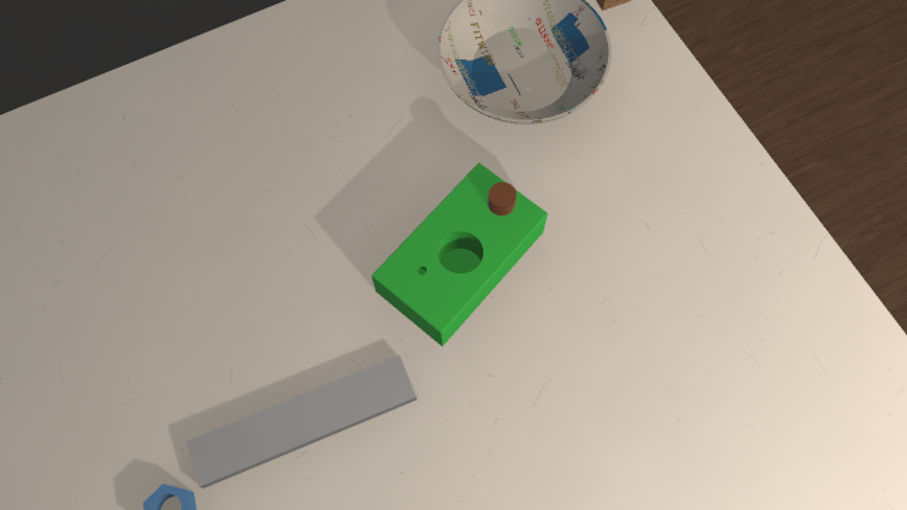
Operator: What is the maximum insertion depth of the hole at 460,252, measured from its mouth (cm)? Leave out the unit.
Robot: 2.9
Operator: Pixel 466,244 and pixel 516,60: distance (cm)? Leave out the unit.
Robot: 15.4
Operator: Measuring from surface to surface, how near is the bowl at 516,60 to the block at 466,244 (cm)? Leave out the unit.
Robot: 3.5
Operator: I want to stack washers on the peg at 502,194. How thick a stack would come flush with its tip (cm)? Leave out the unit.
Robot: 1.3
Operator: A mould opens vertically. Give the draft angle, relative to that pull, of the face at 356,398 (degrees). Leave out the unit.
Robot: 90
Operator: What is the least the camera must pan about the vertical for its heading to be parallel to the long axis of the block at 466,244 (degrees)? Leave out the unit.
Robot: 41
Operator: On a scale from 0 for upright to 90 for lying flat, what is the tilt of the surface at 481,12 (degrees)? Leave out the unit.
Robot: 44
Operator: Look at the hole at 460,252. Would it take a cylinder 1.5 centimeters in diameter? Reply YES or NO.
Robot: YES
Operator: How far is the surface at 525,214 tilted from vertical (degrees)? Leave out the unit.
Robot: 90
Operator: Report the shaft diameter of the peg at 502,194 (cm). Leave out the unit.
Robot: 1.8
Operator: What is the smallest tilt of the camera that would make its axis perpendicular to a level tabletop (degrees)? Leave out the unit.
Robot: 22
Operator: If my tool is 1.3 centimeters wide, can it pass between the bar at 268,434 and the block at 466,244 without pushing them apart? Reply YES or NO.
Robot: YES
